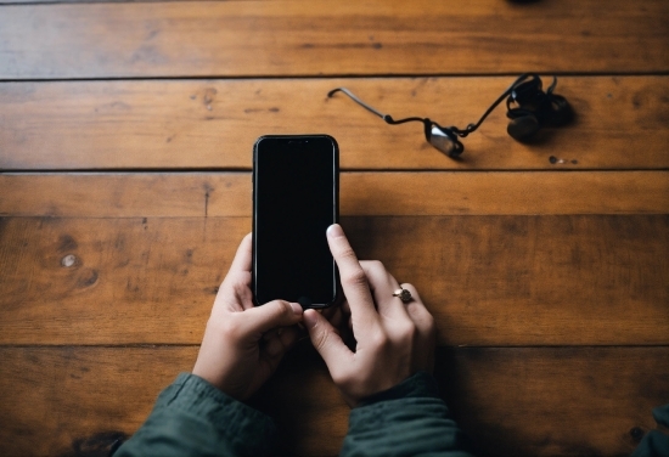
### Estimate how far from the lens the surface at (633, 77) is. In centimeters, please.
72.4cm.

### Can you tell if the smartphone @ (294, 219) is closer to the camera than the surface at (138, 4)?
Yep.

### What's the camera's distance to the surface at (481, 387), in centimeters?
64.2cm.

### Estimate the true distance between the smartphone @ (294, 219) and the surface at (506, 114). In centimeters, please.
23.0cm.

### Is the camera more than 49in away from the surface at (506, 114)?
Nope.

